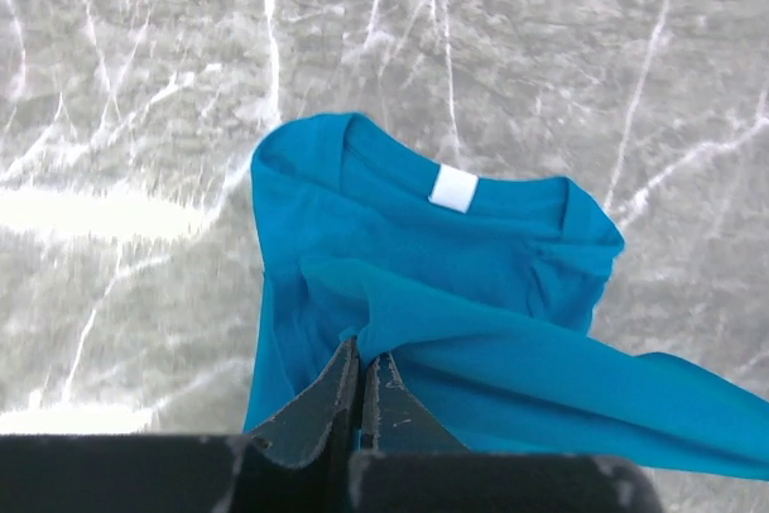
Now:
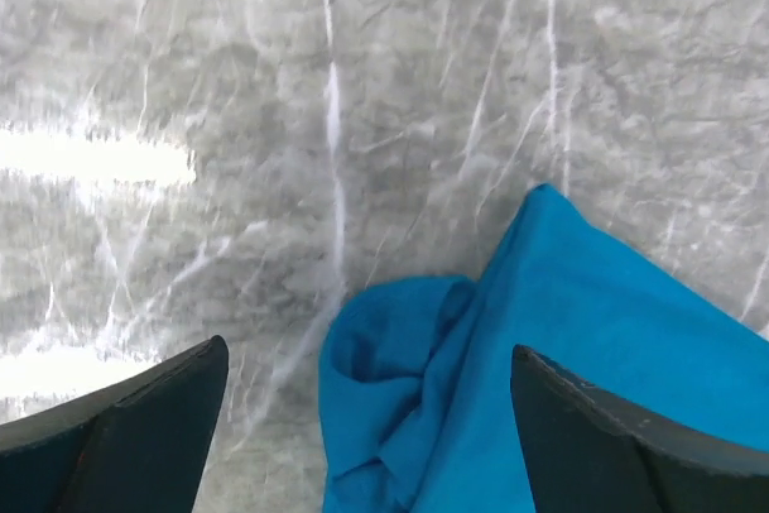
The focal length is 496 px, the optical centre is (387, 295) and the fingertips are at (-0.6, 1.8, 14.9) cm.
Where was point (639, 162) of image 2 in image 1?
[506, 50]
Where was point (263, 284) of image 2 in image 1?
[217, 111]
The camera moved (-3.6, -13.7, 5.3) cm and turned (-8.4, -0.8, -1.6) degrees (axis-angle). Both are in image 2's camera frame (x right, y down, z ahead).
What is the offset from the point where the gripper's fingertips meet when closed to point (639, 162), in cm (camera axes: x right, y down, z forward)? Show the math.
Same point in image 1: (506, 50)
Lens distortion: small
Without the rotation = (506, 50) rotated by (8.4, 0.8, 1.6) degrees = (533, -45)
Disparity in y = -45 - 162 = -207 px
Pixels from centre = -45 - 295 = -340 px
Depth = (focal length * move down - pixels from centre * move ahead) / disparity = (496 * (-13.7) - (-340) * 5.3) / (-207) = (-6795.2 - (-1802)) / (-207) = -4993.2 / (-207) = 24.1 cm
Right of the camera ~ 12.4 cm
Down from the camera ~ -6.5 cm
From the fingertips = (right, down, depth) - fingertips = (12.4, -6.5, 24.1) - (-0.6, 1.8, 14.9) = (13.0, -8.3, 9.2) cm
Between the fingers? no
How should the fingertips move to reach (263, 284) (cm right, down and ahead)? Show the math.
Same point in image 1: (217, 111)
Lens distortion: small
Without the rotation = (217, 111) rotated by (8.4, 0.8, 1.6) degrees = (220, 19)
Disparity in y = 19 - 284 = -265 px
Pixels from centre = 19 - 295 = -276 px
Depth = (focal length * move down - pixels from centre * move ahead) / disparity = (496 * (-13.7) - (-276) * 5.3) / (-265) = (-6795.2 - (-1462.8)) / (-265) = -5332.4 / (-265) = 20.1 cm
Right of the camera = (x - centre x) * depth / focal length = (263 - 387) * 20.1 / 496 = -5.0 cm
Down from the camera = (y - centre y) * depth / focal length = (284 - 295) * 20.1 / 496 = -0.4 cm
From the fingertips = (right, down, depth) - fingertips = (-5.0, -0.4, 20.1) - (-0.6, 1.8, 14.9) = (-4.4, -2.2, 5.2) cm
Between the fingers? no
